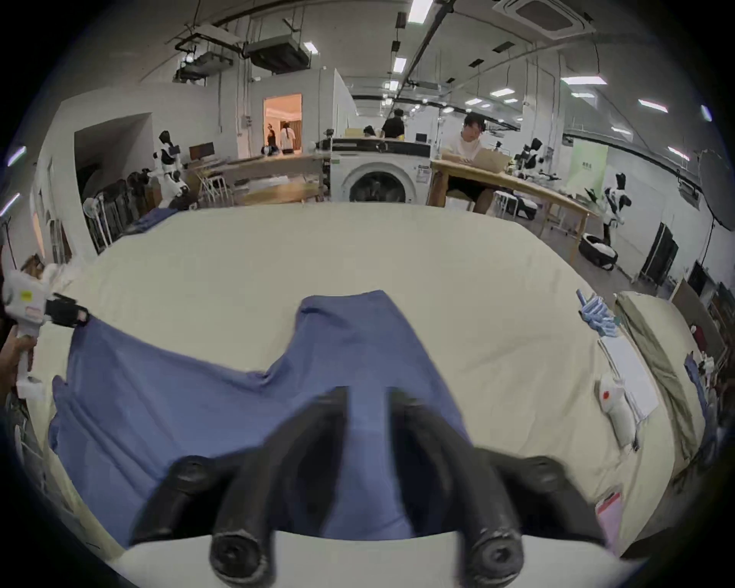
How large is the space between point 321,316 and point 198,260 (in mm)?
392

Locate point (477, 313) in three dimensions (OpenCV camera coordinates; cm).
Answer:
(18.4, 3.2, 33.2)

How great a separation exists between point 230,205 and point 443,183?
3.371 metres

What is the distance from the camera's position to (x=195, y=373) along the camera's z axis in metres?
0.206

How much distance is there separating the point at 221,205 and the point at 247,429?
13.278 feet

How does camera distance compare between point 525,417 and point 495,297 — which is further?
point 495,297

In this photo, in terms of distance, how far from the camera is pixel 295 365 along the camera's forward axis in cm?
23.7

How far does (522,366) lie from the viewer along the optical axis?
0.246 m

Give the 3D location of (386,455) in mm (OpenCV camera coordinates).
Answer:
(17, 151, 167)

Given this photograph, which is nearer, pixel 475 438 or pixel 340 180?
pixel 475 438

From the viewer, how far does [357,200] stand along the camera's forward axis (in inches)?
50.31

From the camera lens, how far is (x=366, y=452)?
0.552 ft

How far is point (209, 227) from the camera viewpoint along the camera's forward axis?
2.002ft

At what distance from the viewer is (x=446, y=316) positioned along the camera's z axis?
0.323 meters

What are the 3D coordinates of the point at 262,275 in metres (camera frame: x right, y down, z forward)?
(-0.200, -0.036, 0.385)

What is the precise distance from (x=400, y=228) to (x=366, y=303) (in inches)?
14.47

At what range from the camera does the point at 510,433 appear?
0.176m

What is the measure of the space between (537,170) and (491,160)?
266.1 cm

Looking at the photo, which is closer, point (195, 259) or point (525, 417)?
point (525, 417)

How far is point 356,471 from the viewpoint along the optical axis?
6.01 inches

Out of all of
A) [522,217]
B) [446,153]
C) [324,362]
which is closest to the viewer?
[324,362]

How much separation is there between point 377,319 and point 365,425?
14.2cm

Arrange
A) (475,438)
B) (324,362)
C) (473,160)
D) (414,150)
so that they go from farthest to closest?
(473,160)
(414,150)
(324,362)
(475,438)
